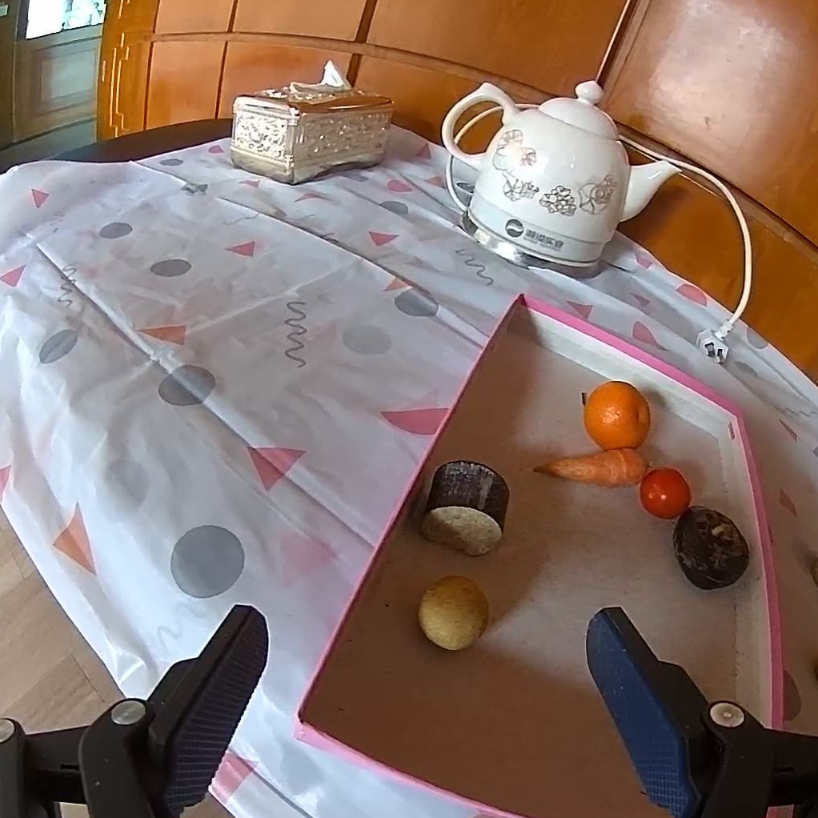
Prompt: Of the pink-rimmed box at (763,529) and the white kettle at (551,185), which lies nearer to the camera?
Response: the pink-rimmed box

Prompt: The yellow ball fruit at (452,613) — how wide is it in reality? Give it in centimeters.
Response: 2.6 centimeters

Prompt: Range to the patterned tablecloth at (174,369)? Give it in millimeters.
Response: 234 millimeters

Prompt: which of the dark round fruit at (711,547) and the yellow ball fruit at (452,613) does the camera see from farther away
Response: the dark round fruit

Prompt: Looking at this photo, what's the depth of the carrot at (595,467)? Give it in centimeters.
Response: 24.3 centimeters

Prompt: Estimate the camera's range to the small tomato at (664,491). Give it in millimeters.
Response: 236 millimeters

